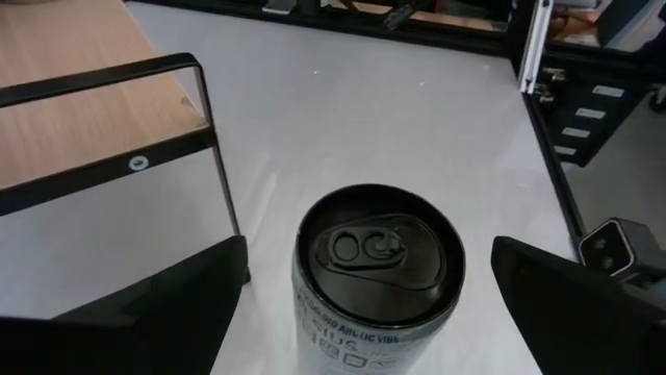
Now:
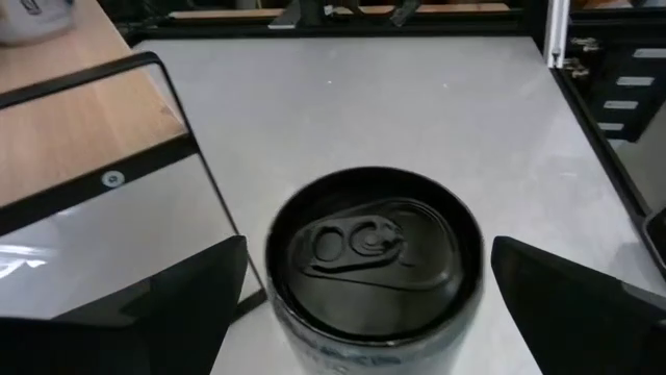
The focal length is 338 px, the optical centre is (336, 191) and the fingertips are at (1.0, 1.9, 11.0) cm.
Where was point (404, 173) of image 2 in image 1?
[406, 193]
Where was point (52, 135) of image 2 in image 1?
[77, 114]
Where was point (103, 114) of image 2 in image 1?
[123, 96]
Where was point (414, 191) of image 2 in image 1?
[413, 209]
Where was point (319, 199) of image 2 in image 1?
[336, 207]
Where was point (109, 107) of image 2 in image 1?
[129, 90]
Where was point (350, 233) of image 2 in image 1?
[363, 239]
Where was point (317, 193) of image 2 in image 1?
[334, 202]
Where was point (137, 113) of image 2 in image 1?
[158, 99]
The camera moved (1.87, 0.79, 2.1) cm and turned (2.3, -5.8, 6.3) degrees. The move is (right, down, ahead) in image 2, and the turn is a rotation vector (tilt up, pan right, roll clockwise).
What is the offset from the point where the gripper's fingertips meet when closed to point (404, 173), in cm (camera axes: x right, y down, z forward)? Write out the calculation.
In image 1: (406, 193)
Lens distortion: small
Corrected for the turn = (406, 193) rotated by (-2.3, 5.8, -6.3) degrees = (443, 197)
Disparity in x = 443 - 404 = 39 px
Pixels from centre = 443 - 336 = 107 px
Depth = (focal length · move right - pixels from centre · move ahead) / disparity = (338 · 1.87 - 107 · 2.1) / 39 = (632.06 - 224.7) / 39 = 407.36 / 39 = 10.4 cm
Right of the camera = (x - centre x) · depth / focal length = (404 - 336) · 10.4 / 338 = 2.1 cm
Down from the camera = (y - centre y) · depth / focal length = (173 - 191) · 10.4 / 338 = -0.6 cm
Offset = (right, down, depth) - fingertips = (2.1, -0.6, 10.4) - (1.0, 1.9, 11.0) = (1.1, -2.5, -0.6) cm
Between the fingers? no
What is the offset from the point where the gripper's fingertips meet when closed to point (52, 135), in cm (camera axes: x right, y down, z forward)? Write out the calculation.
In image 1: (77, 114)
Lens distortion: small
Corrected for the turn = (77, 114) rotated by (-2.3, 5.8, -6.3) degrees = (123, 158)
Disparity in x = 123 - 52 = 71 px
Pixels from centre = 123 - 336 = -213 px
Depth = (focal length · move right - pixels from centre · move ahead) / disparity = (338 · 1.87 - (-213) · 2.1) / 71 = (632.06 - (-447.3)) / 71 = 1079.36 / 71 = 15.2 cm
Right of the camera = (x - centre x) · depth / focal length = (52 - 336) · 15.2 / 338 = -12.8 cm
Down from the camera = (y - centre y) · depth / focal length = (135 - 191) · 15.2 / 338 = -2.5 cm
Offset = (right, down, depth) - fingertips = (-12.8, -2.5, 15.2) - (1.0, 1.9, 11.0) = (-13.8, -4.4, 4.2) cm
Between the fingers? no
